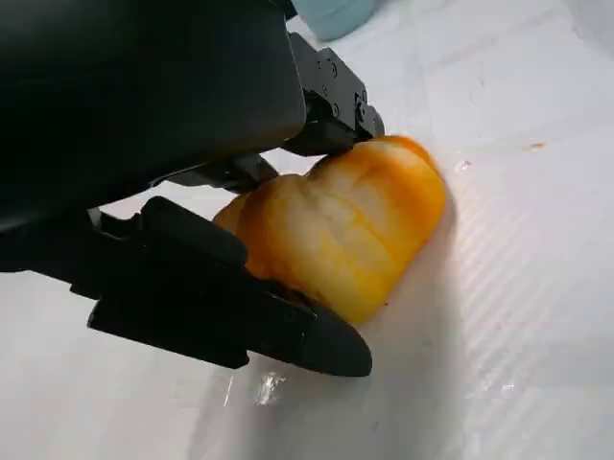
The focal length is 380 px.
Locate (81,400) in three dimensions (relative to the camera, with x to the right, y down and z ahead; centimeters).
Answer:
(-12.9, 9.5, 20.8)

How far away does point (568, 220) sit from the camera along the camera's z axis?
0.395 feet

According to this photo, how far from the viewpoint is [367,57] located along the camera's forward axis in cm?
28.3

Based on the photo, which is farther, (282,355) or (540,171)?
(540,171)

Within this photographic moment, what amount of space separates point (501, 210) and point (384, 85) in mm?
137

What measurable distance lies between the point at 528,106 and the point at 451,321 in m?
0.104

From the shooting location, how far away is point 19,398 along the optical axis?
24.9cm

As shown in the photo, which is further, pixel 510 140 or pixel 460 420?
pixel 510 140

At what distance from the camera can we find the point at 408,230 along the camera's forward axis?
0.132 m

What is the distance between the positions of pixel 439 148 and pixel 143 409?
185 mm

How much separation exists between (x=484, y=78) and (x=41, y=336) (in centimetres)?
35.3

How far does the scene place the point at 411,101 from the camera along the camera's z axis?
0.213m

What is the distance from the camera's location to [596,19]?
173mm

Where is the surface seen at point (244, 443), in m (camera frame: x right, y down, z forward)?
(-0.024, 0.077, 0.135)

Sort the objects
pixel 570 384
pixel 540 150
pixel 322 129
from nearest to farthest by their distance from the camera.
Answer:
1. pixel 570 384
2. pixel 322 129
3. pixel 540 150

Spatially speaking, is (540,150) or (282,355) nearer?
(282,355)

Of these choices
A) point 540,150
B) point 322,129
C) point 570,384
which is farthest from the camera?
point 540,150

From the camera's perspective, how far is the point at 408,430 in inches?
4.25

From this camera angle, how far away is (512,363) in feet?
0.341

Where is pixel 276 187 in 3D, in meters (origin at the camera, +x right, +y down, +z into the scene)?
(-0.012, -0.015, 0.125)

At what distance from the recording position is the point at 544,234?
122 millimetres

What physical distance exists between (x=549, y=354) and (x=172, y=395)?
15.1 centimetres
